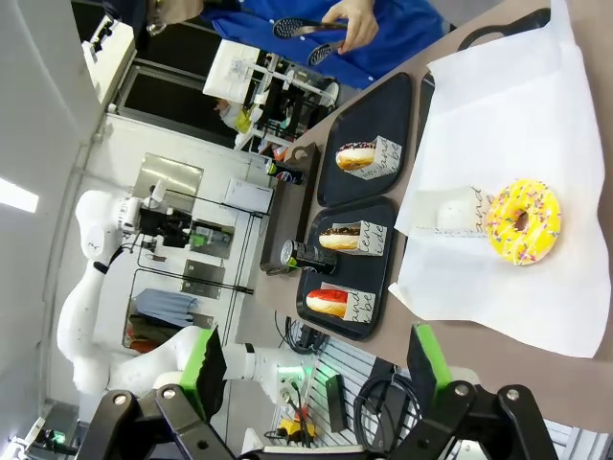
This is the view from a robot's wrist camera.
**Let me know the depth of the yellow sprinkled donut at pixel (x=522, y=222). Give it in centimeters. Use a full sentence.**
The camera is separated from the yellow sprinkled donut at pixel (x=522, y=222) by 33 cm.

**Tell me if pixel (x=61, y=101) is nearer to the camera than 130 cm.**
no

**Looking at this photo, is pixel (x=18, y=281) or pixel (x=305, y=443) farther from where the picture was taken? Use a full sentence.**
Checking pixel (x=18, y=281) against pixel (x=305, y=443), the farther from the camera turns out to be pixel (x=18, y=281).

